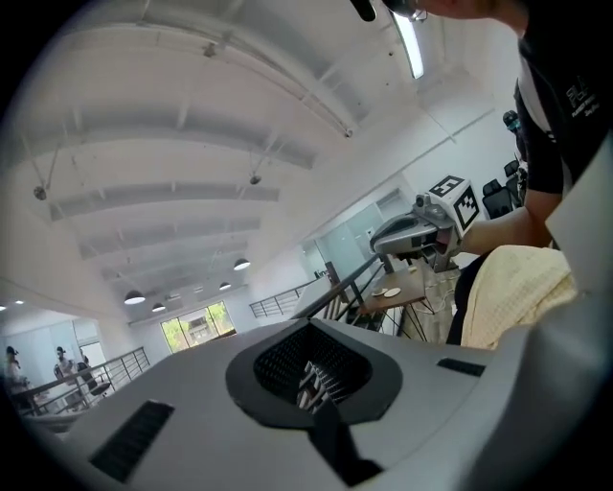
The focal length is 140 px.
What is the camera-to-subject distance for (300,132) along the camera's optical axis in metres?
2.428

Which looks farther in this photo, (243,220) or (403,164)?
(243,220)

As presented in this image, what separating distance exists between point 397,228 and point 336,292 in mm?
1250

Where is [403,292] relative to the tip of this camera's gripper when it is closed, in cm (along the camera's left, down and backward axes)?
(-80.7, 33.5, -93.6)

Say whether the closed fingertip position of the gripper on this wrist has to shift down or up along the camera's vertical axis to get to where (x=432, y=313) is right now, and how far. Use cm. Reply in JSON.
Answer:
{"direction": "down", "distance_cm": 86.0}

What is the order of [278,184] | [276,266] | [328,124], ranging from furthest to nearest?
1. [276,266]
2. [278,184]
3. [328,124]

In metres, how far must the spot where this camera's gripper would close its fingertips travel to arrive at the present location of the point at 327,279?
3.943

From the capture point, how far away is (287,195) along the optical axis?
13.641ft

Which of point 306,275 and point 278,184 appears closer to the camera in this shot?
point 278,184

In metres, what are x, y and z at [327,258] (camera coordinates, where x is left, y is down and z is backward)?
(-0.877, 0.498, -5.982)

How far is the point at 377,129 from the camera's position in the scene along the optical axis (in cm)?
228.9

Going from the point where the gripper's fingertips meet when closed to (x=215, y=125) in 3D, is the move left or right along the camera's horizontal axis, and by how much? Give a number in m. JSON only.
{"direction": "left", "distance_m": 1.401}

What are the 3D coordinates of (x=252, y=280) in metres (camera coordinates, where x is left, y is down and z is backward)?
(2.691, 1.703, -6.905)

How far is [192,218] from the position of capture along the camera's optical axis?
325.6 cm

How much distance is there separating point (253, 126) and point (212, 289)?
6.538m

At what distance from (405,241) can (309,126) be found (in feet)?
10.363

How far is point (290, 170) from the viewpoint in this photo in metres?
3.421

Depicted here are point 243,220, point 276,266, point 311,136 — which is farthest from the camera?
point 276,266

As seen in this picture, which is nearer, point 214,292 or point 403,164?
point 403,164

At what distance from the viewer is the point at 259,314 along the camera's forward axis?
673.1 cm

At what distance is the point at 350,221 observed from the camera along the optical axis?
5.243 meters

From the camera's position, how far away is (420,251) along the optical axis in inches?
8.58

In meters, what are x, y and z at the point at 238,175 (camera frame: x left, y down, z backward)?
(1.533, -1.616, -2.945)

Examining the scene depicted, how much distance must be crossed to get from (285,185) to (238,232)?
7.317 feet

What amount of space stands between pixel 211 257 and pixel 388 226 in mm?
6071

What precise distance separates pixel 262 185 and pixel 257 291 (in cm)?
519.6

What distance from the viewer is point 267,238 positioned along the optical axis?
517.0 cm
